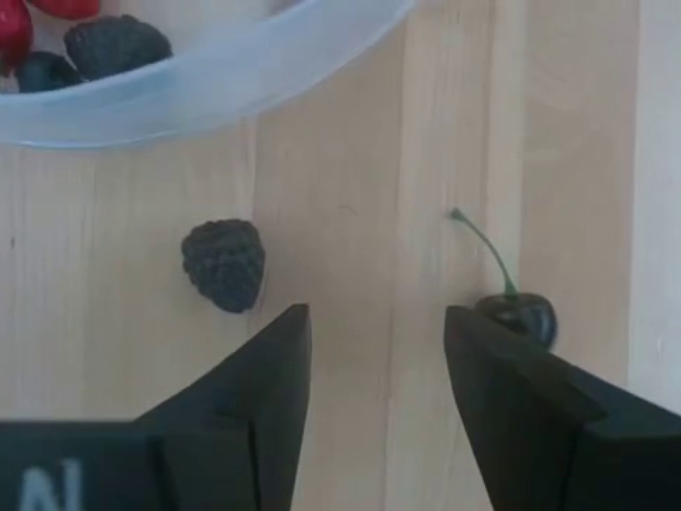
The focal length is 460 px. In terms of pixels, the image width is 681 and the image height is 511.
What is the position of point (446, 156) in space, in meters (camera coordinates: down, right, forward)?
(-0.034, 0.036, 0.158)

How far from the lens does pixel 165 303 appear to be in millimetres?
138

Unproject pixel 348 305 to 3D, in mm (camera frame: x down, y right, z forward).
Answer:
(16, 2, 151)

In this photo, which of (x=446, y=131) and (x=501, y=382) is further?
(x=446, y=131)

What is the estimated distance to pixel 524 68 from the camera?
0.539 feet

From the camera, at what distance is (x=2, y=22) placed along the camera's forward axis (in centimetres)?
11.6

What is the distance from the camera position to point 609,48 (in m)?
0.172

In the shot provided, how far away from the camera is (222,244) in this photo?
0.132 meters

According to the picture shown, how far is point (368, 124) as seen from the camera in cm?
15.2

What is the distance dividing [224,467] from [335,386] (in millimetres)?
102

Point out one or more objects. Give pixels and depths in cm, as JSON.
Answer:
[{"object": "blackberry", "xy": [223, 264], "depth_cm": 13.2}, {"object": "dark cherry", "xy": [518, 315], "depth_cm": 15.0}]

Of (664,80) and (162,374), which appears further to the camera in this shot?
(664,80)

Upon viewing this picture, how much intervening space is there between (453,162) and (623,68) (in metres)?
0.078

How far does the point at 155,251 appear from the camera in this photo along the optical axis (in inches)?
5.41

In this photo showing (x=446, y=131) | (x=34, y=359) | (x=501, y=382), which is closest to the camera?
(x=501, y=382)

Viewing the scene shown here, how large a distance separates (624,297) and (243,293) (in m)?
0.140

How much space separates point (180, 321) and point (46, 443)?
0.109 m

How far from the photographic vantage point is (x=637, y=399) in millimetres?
62
